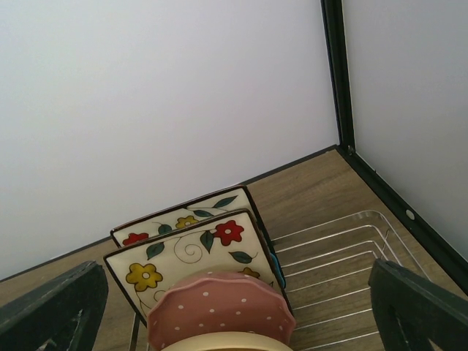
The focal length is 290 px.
* **the dotted pink scalloped plate @ [220, 301] distance from fingertips:** 0.300 m.
* **the square cream flower-patterned plate @ [227, 243] distance from fingertips:** 0.286 m.
